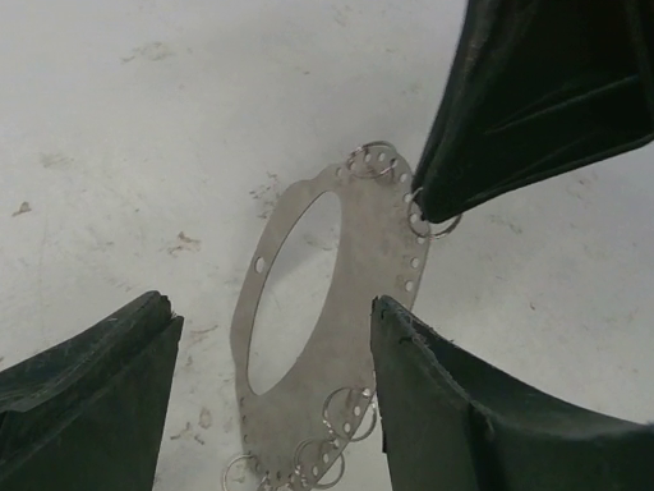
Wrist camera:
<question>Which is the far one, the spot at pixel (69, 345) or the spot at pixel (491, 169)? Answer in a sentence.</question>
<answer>Of the pair the spot at pixel (69, 345) and the spot at pixel (491, 169), the one farther out is the spot at pixel (491, 169).</answer>
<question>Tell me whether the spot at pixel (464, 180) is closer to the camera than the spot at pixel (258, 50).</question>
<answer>Yes.</answer>
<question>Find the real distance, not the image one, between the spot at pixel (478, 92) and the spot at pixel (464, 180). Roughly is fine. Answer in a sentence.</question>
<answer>A straight line from the spot at pixel (478, 92) to the spot at pixel (464, 180) would be 32 millimeters long.</answer>
